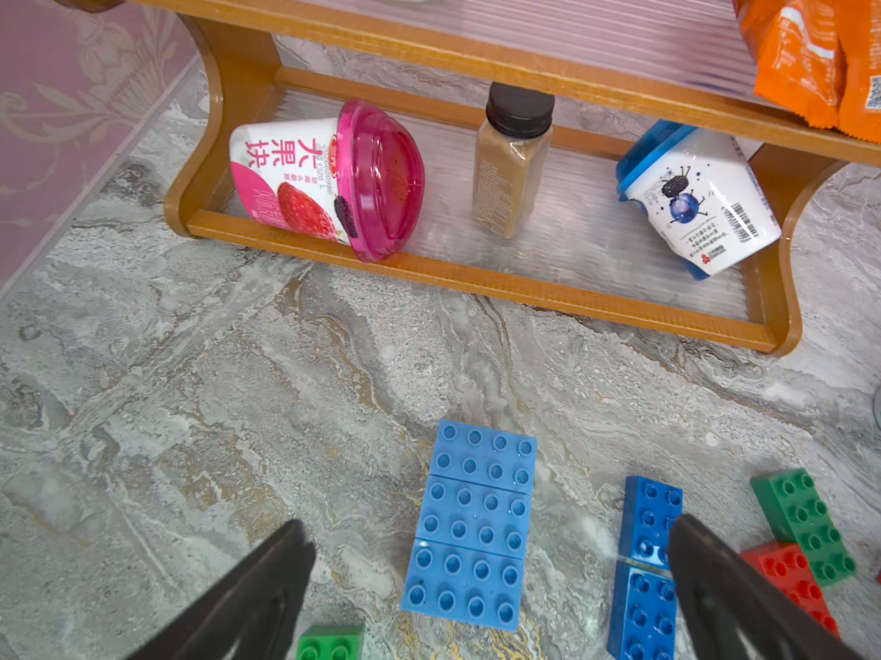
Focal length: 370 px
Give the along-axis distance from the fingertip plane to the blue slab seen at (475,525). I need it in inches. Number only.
3.1
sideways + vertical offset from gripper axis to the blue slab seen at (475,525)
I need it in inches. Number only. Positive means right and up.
[-0.4, -4.1]
